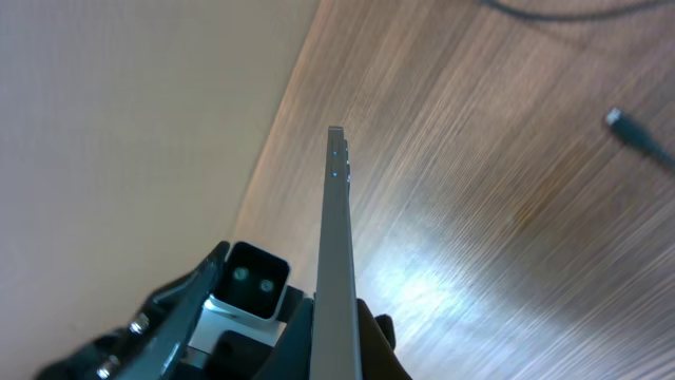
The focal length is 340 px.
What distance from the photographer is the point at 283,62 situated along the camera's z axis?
1.703 feet

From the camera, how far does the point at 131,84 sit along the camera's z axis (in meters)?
0.42

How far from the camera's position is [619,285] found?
25.9 cm

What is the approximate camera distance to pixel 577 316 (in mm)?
279

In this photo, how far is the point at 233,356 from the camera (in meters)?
0.18

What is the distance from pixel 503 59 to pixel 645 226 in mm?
176

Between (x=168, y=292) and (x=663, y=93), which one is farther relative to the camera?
(x=663, y=93)

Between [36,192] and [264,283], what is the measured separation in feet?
1.29

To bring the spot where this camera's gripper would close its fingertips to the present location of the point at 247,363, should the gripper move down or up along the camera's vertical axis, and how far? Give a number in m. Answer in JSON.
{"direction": "down", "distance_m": 0.056}

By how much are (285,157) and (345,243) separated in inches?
18.79

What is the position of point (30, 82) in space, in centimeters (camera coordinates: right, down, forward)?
(-32.0, -11.2, 35.7)

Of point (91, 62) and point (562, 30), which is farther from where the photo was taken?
point (91, 62)

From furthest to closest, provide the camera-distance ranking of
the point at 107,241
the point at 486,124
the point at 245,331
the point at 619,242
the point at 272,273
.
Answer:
the point at 107,241
the point at 486,124
the point at 619,242
the point at 272,273
the point at 245,331

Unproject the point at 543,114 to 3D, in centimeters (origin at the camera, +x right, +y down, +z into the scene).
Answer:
(18.0, -6.4, 29.2)

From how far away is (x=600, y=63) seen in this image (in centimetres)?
26.3

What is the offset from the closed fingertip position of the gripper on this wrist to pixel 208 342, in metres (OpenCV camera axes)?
(-0.066, 0.046, 0.085)

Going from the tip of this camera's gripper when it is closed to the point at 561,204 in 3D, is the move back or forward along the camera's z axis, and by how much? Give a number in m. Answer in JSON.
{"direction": "forward", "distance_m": 0.190}

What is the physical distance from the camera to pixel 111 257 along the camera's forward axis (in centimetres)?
55.6

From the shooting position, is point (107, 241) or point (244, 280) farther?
point (107, 241)

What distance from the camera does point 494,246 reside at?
12.80 inches

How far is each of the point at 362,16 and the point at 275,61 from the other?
149 millimetres

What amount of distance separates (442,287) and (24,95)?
19.30 inches

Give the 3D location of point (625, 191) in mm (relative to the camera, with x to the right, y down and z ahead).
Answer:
(219, 2, 255)

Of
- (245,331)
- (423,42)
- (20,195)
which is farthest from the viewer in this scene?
(20,195)

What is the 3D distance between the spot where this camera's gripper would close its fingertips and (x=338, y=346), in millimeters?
29

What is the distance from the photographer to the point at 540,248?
297 mm

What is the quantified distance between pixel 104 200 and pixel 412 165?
0.43 m
